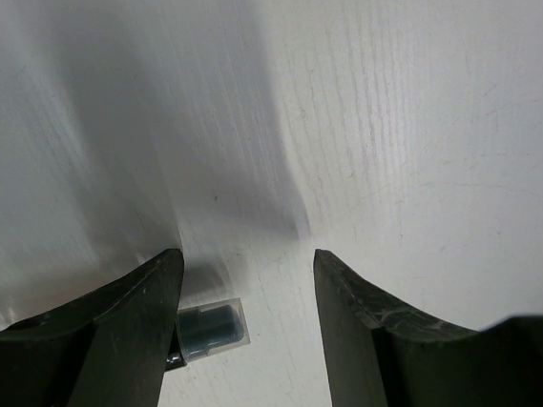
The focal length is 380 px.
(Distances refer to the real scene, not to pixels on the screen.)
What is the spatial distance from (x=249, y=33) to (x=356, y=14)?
0.116ft

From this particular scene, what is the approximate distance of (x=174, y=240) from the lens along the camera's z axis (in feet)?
0.47

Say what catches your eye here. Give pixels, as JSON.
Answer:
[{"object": "clear casing", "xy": [211, 326]}]

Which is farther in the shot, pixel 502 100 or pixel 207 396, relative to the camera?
pixel 207 396

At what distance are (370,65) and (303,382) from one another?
165mm

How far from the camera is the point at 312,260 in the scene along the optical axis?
165mm

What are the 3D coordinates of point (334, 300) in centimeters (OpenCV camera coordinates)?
(1.8, 2.7, 10.5)

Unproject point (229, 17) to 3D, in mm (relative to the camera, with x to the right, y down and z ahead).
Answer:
(-13, -56, 114)

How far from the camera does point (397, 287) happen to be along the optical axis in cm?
18.5

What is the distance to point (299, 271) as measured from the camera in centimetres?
16.6

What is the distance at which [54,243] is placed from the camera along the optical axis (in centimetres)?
13.5

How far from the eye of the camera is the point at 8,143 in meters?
0.12

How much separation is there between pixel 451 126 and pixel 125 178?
0.12 m

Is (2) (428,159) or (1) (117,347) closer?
(1) (117,347)

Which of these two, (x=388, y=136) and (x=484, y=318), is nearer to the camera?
(x=388, y=136)

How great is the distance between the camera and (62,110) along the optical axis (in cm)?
11.5

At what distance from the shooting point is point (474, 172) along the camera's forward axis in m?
0.16
